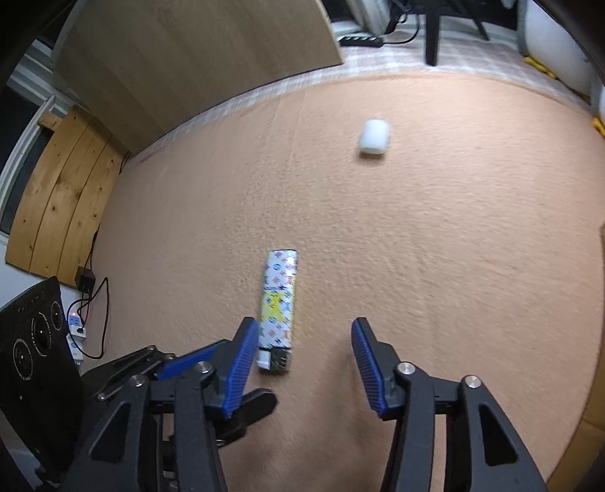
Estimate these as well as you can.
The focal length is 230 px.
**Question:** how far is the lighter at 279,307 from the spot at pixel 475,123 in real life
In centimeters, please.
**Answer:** 22.0 centimeters

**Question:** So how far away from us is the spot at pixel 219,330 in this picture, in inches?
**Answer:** 7.0 inches

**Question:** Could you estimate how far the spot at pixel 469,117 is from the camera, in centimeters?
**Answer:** 13.4 centimeters

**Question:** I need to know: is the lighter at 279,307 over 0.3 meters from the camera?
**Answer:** no

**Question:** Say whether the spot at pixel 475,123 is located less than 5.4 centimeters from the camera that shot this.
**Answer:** no

